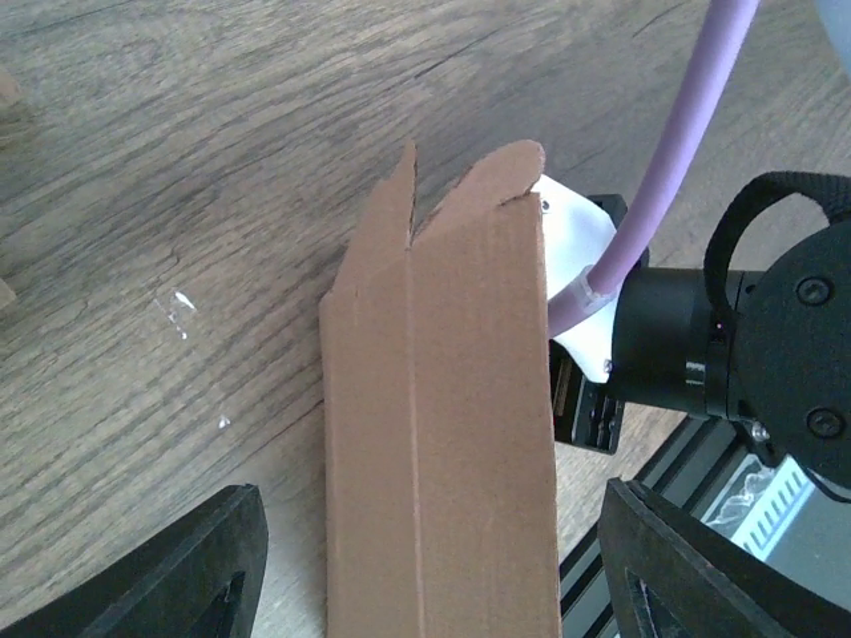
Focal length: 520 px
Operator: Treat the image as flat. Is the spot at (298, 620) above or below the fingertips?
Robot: below
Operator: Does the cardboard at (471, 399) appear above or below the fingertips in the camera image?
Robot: above
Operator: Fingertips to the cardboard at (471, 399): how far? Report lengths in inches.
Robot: 2.1 in
